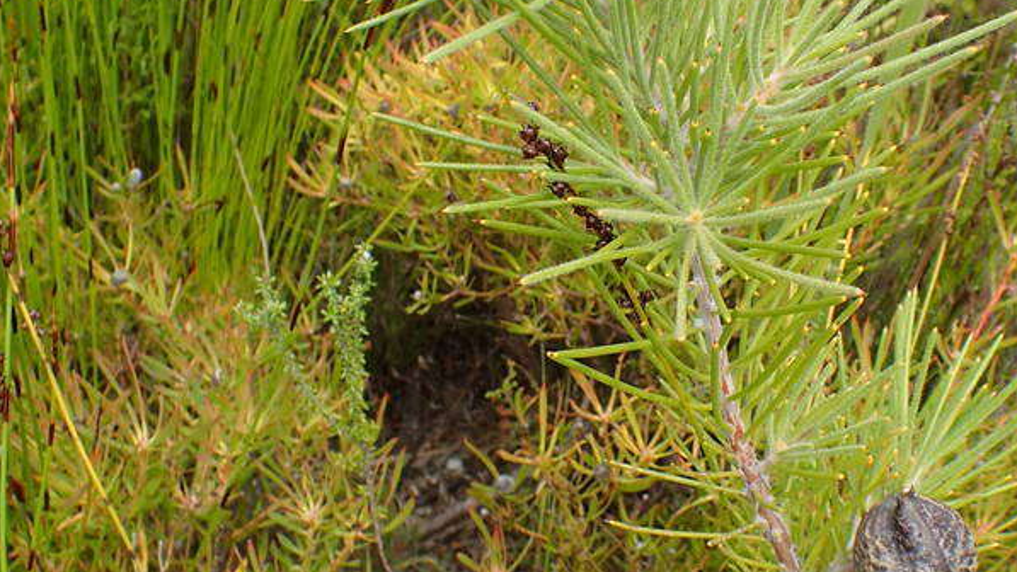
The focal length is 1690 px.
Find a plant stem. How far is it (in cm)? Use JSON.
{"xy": [748, 453], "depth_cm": 41.8}
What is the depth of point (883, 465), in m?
0.43
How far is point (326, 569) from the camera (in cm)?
57.0
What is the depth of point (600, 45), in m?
0.36
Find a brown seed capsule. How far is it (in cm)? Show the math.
Position in the image: (912, 555)
Edges: (856, 569), (973, 540)
Apparent span = √((973 − 856)² + (569 − 540)²) = 121 px
True span ≈ 2.7 cm
Depth = focal length × true span ÷ apparent span = 1690 × 2.7 ÷ 121 = 37.7 cm
